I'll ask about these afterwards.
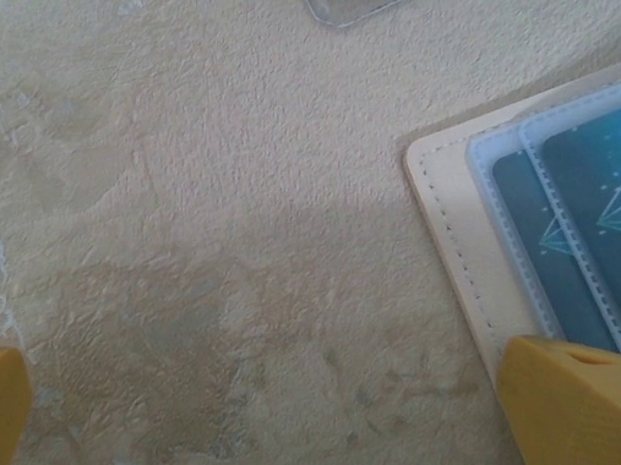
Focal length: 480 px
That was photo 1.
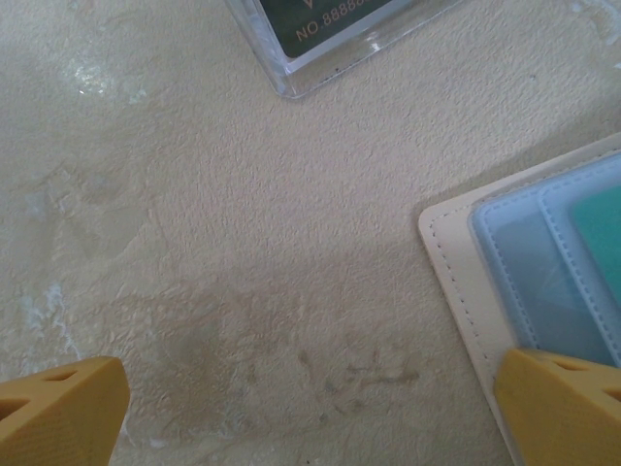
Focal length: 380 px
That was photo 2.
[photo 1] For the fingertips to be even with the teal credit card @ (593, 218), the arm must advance 12 mm.
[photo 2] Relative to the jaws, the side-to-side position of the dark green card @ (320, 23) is 2 mm right.
